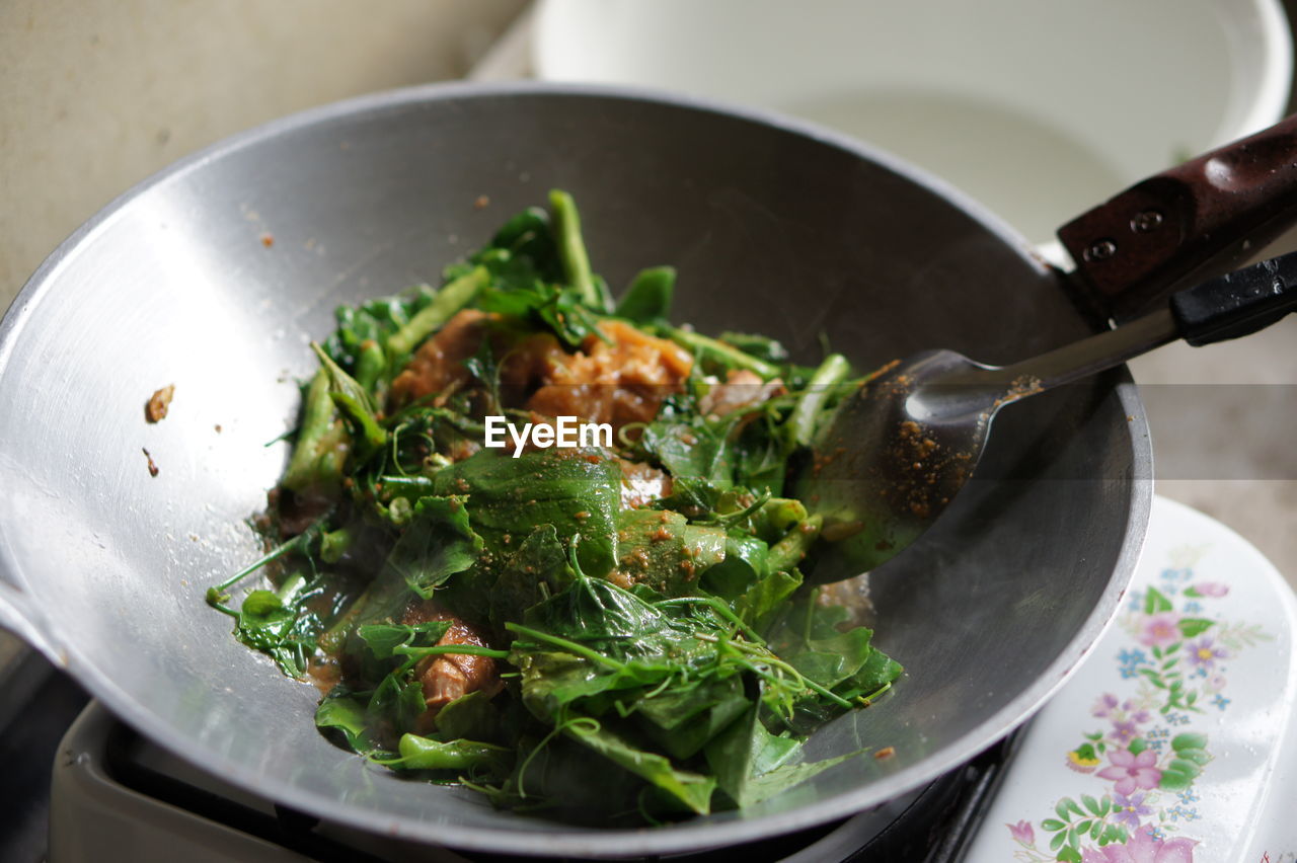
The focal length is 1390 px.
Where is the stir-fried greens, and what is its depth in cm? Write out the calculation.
Position in the image: (560, 544)
Edge pixels: (316, 352), (835, 762)
Size in pixels = sqrt((835 - 316)^2 + (762 - 352)^2) = 661 px
True size: about 18.3 cm
Depth = focal length * true size / size in pixels = 1390 * 18.3 / 661 = 38.5 cm
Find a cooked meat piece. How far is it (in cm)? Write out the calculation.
Position in the image: (552, 370)
Edge pixels: (410, 362), (685, 377)
Size in pixels = sqrt((685 - 410)^2 + (377 - 362)^2) = 275 px
True size: about 8.9 cm
Depth = focal length * true size / size in pixels = 1390 * 8.9 / 275 = 45.0 cm
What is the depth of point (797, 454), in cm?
43.5
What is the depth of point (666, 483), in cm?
41.3
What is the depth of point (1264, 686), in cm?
39.5
